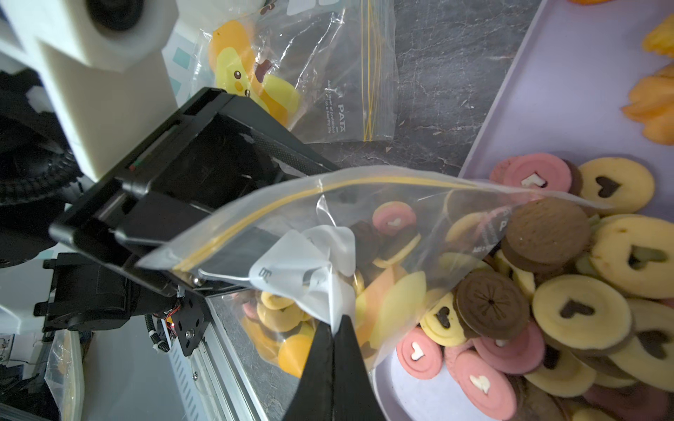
> Compute the depth of the point at (559,128) in camera coordinates. I need it in cm. Digits only.
14.8
> What distance is the point at (119,305) from the camera at (cm)? Digits only.
28.3
> What's the depth to the point at (306,34) (cm)? Digits only.
22.7
> Can you measure the point at (559,128) to the point at (522,236) (cm)? Digits only.
8.2
> Need to know the nearer one: the point at (522,236) or the point at (210,340).
point at (522,236)
> Is the separation between the point at (499,293) and the camera under 6 centimetres? Reply YES or NO.
NO
